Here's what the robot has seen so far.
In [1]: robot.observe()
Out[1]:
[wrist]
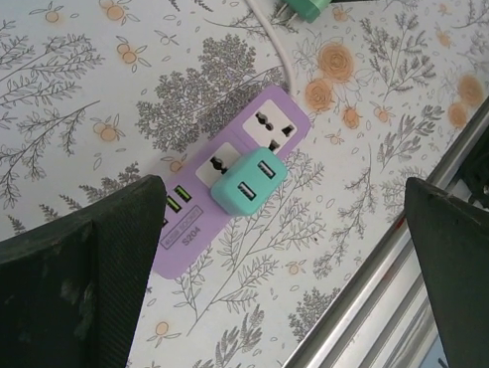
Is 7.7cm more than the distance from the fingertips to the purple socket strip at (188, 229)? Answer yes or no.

no

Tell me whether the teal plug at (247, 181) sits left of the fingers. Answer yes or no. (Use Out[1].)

yes

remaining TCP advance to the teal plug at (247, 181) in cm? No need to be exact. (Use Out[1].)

5

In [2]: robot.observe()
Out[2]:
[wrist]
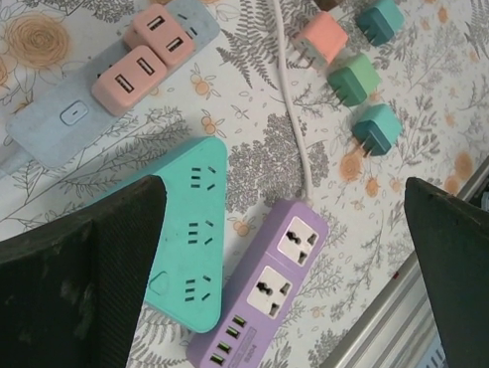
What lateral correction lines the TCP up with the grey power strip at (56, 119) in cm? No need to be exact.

15 to the left

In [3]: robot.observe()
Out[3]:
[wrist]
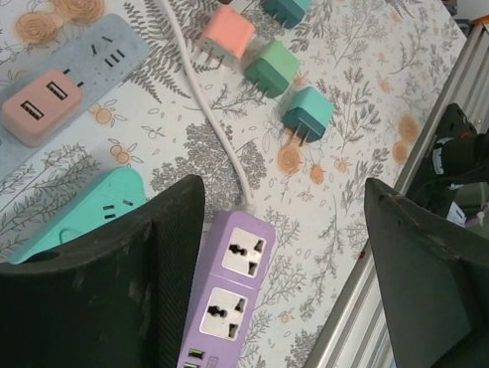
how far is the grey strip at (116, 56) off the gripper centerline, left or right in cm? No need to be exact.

13 to the left

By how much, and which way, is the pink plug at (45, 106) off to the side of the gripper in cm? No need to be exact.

14 to the left

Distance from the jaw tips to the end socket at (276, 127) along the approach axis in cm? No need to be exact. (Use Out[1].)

12

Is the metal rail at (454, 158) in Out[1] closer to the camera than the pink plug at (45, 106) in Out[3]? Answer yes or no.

no

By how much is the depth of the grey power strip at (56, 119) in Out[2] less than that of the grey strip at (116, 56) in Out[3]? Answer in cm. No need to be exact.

4

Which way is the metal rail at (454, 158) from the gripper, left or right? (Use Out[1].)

right

